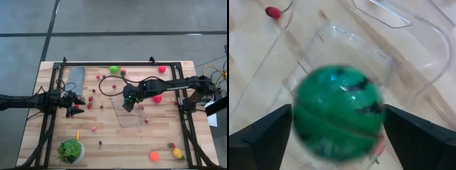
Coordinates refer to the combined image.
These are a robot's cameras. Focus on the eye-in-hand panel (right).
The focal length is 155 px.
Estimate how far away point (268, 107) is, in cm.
26.7
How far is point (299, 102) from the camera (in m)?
0.099
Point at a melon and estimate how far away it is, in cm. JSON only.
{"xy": [338, 112], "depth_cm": 8.9}
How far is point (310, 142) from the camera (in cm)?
9.4
